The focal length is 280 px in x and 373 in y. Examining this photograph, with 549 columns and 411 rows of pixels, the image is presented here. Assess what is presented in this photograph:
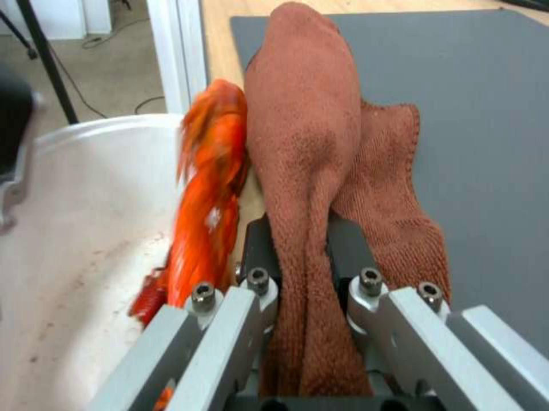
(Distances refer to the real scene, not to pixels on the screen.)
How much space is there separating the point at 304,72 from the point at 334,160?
0.141 feet

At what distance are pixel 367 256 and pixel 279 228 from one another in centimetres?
3.3

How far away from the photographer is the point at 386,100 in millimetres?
255

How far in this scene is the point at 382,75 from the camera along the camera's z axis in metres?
0.279

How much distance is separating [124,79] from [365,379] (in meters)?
2.177

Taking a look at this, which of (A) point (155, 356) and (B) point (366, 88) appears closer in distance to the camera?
(A) point (155, 356)

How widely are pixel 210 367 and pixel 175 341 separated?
0.052ft

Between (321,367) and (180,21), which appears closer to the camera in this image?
(321,367)

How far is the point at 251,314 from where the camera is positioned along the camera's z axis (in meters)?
0.079

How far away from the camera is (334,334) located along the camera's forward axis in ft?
0.298

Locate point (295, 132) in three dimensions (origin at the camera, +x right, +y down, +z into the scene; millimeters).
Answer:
(9, -24, 119)

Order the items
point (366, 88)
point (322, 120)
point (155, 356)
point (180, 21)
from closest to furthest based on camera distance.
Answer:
1. point (155, 356)
2. point (322, 120)
3. point (366, 88)
4. point (180, 21)

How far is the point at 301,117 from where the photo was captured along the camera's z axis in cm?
12.3

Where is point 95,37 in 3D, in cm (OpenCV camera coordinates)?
(-144.7, -102.5, 221.7)

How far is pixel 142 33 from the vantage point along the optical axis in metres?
2.293

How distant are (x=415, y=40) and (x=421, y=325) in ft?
1.119

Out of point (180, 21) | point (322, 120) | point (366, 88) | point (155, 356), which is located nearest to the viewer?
point (155, 356)

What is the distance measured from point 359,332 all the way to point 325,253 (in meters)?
0.024

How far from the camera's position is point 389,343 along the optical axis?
78mm

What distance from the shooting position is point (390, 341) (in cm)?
7.8

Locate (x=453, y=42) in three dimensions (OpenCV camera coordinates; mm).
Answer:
(217, -152, 337)

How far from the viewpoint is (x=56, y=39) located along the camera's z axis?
210.1cm

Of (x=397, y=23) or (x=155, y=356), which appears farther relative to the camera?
(x=397, y=23)
